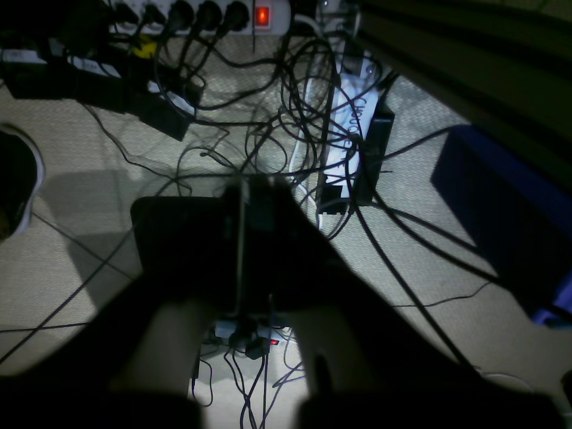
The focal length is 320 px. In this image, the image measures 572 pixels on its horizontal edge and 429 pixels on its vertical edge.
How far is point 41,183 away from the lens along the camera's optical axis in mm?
702

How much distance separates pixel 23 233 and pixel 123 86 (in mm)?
516

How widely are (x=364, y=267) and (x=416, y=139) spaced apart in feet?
1.216

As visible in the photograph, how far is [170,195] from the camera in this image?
0.722m

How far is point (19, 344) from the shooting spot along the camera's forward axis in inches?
38.55

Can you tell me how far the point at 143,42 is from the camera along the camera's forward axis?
19.65 inches

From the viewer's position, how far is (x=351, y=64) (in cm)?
56.3

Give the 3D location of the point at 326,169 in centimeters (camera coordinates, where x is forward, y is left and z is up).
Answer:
(70.6, -8.4, 9.7)

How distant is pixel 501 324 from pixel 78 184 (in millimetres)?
1275

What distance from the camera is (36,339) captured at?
98.0cm

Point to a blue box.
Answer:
(526, 232)

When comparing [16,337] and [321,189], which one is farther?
[16,337]

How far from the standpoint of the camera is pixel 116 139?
64.7 centimetres

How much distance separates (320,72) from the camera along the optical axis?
0.597 metres

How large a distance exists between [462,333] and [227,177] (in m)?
0.917

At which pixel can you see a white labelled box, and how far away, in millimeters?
(361,109), 636 millimeters

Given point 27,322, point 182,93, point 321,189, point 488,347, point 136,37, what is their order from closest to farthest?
1. point 136,37
2. point 182,93
3. point 321,189
4. point 27,322
5. point 488,347

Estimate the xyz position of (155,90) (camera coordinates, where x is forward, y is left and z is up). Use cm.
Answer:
(55.8, 23.3, 22.1)

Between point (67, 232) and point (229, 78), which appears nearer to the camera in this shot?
point (229, 78)
